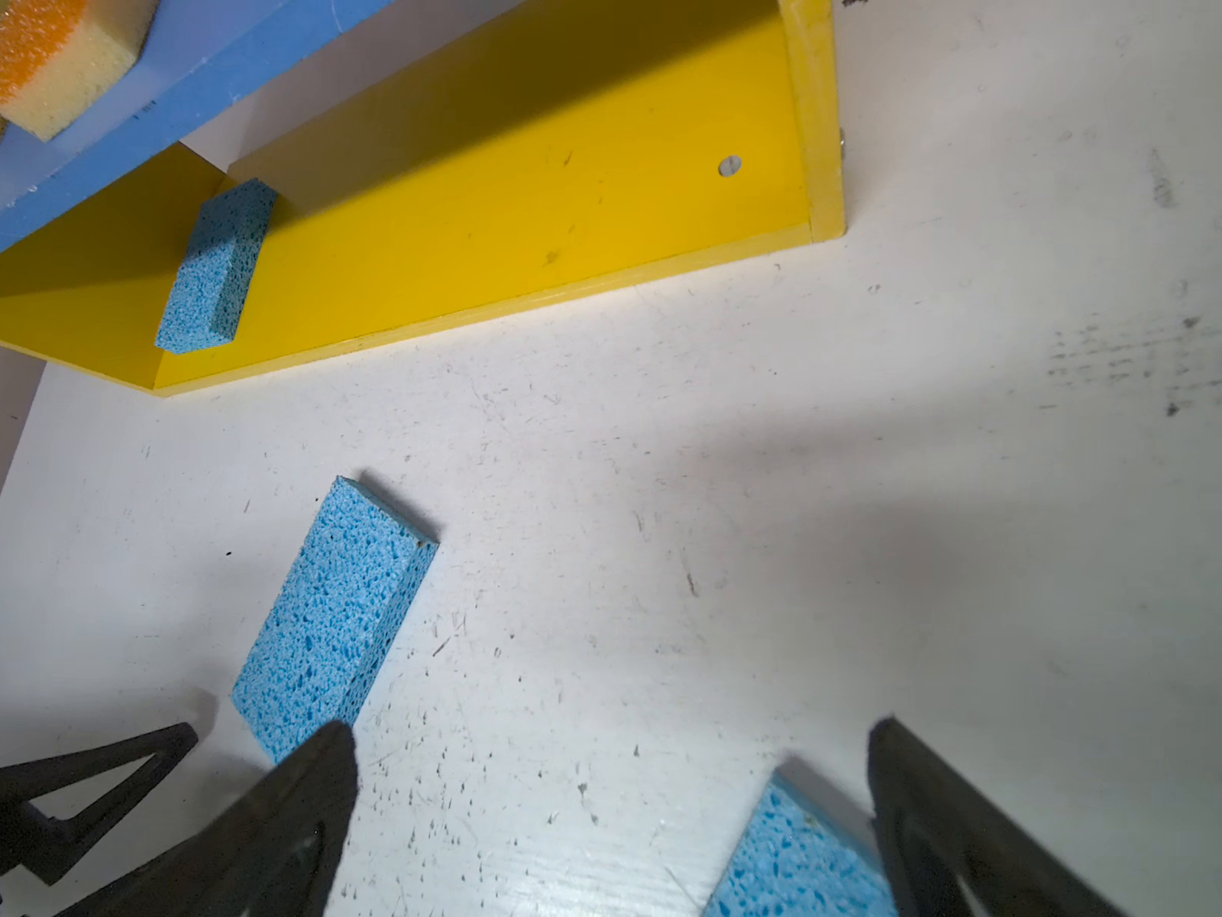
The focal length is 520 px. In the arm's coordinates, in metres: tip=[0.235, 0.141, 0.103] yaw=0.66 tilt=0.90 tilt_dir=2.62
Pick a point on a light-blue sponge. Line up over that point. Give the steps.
Light-blue sponge: pixel (805, 867)
Going straight down, the gripper lands at: (735, 706)
Error right in the picture: about 0.020 m
Error up in the picture: about -0.037 m
Picture right, in the arm's axes = (cos(yaw), sin(yaw)) = (cos(0.66), sin(0.66)) = (0.790, 0.613)
Picture up, in the arm's axes = (-sin(yaw), cos(yaw)) = (-0.613, 0.790)
Move = error right * picture right + error up * picture up = 0.020 * (0.790, 0.613) + (-0.037) * (-0.613, 0.790) = (0.038, -0.017) m
Target = tip + move = (0.235, 0.141) + (0.038, -0.017) = (0.273, 0.124) m
Distance to move = sqrt(0.038^2 + (-0.017)^2) = 0.042 m
Lined up to begin with (within 0.02 m)? 0.042 >= 0.02, so no
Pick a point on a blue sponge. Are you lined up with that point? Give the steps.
Blue sponge: pixel (357, 575)
Going straight down, the gripper lands at: (735, 706)
Error right in the picture: about -0.180 m
Error up in the picture: about 0.049 m
Picture right, in the arm's axes = (cos(yaw), sin(yaw)) = (cos(0.66), sin(0.66)) = (0.790, 0.613)
Picture up, in the arm's axes = (-sin(yaw), cos(yaw)) = (-0.613, 0.790)
Move = error right * picture right + error up * picture up = -0.180 * (0.790, 0.613) + 0.049 * (-0.613, 0.790) = (-0.172, -0.072) m
Target = tip + move = (0.235, 0.141) + (-0.172, -0.072) = (0.063, 0.069) m
Distance to move = sqrt((-0.172)^2 + (-0.072)^2) = 0.186 m
Lined up (within 0.02 m)? 0.186 >= 0.02, so no
